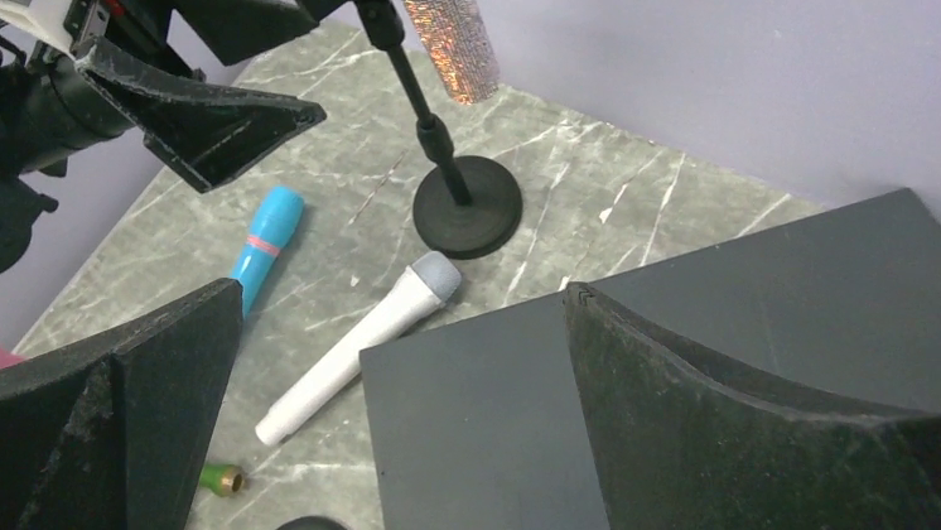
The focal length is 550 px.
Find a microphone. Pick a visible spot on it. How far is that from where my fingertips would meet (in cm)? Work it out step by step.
Where the fingertips would meet: pixel (399, 293), depth ≈ 14.9 cm
Microphone: pixel (424, 289), depth ≈ 48.2 cm
Ahead = object depth − fingertip depth = 48.2 − 14.9 = 33.3 cm
Right of the fingertips ≈ 0.9 cm
Down from the fingertips ≈ 3.8 cm
Total distance = √(ahead² + right² + down²) = √(33.3² + 0.9² + 3.8²) = 33.5 cm
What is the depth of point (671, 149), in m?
0.520
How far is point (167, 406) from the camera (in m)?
0.107
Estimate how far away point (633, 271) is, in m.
0.430
